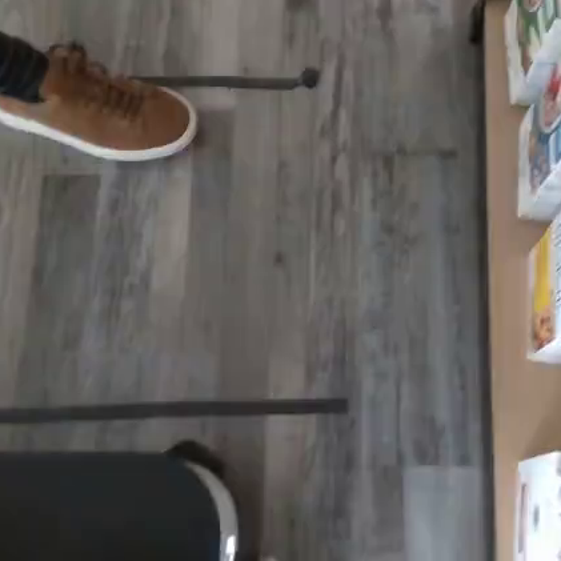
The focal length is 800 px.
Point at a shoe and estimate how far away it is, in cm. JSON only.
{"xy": [107, 115], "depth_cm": 110.1}
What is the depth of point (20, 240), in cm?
111.3
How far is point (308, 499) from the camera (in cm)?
99.7
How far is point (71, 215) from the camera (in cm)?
112.4
